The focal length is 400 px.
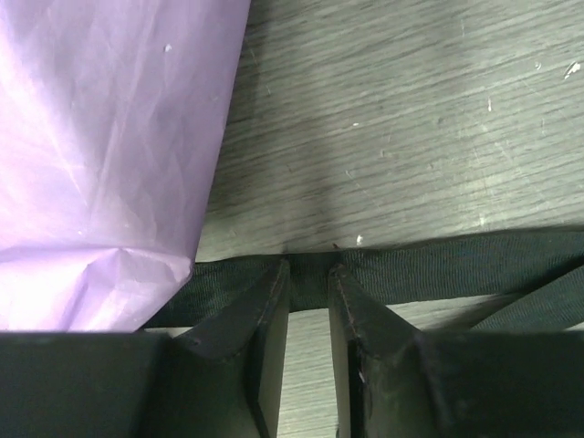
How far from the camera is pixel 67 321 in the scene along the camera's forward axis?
119 mm

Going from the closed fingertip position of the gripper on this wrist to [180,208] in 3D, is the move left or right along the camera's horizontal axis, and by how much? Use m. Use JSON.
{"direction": "left", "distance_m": 0.035}

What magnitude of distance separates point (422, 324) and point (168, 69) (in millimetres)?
125

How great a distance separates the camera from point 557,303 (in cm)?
14.0

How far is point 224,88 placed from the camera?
0.103 m

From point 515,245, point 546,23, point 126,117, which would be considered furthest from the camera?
point 515,245

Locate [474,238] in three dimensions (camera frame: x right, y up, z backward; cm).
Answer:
(6.5, -0.7, -13.8)

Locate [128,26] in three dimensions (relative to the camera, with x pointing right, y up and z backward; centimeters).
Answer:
(-3.3, 3.8, -8.1)

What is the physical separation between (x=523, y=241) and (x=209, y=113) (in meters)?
0.114

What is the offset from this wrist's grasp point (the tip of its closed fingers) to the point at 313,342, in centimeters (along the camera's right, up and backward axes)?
(0.3, -3.1, -1.2)

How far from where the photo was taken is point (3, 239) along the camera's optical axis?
100 millimetres

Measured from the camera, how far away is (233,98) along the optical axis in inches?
5.22

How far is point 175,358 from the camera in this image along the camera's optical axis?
4.0cm

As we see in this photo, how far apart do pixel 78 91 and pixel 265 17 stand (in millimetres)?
65

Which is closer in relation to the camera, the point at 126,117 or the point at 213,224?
the point at 126,117

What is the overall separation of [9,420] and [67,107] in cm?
6.8

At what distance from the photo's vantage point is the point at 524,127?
12.3cm

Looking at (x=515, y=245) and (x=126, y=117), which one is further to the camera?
(x=515, y=245)

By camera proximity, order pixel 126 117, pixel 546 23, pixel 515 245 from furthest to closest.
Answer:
pixel 515 245
pixel 546 23
pixel 126 117

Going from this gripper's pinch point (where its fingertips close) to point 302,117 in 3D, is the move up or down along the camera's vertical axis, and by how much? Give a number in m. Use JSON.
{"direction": "up", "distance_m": 0.054}

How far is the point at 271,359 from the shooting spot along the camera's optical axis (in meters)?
0.091

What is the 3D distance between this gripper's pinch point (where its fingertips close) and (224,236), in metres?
0.033

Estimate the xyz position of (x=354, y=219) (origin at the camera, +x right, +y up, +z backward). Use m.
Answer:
(0.023, 0.000, -0.141)

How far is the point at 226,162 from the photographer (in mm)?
140

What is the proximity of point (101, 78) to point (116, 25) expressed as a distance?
1.1 cm

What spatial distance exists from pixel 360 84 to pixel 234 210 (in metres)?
0.062
